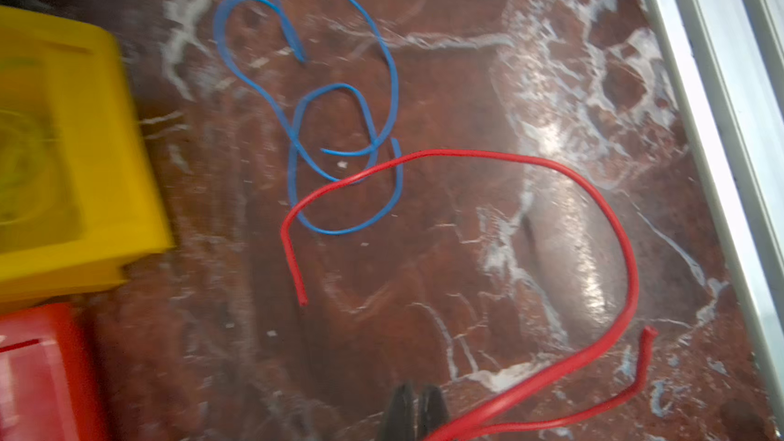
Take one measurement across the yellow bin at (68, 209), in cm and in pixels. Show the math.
Real size ≈ 13.0 cm
Edge pixels: (73, 21), (73, 292)
Apparent size = 292 - 21 = 271 px
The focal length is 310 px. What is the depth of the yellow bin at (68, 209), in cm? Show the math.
Distance = focal length × real size / apparent size = 310 × 13.0 / 271 = 14.9 cm
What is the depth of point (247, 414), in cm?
17.4
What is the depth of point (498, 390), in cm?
16.1
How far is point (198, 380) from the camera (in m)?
0.178
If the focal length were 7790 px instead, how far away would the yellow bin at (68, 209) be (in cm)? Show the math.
Distance = focal length × real size / apparent size = 7790 × 13.0 / 271 = 373.7 cm
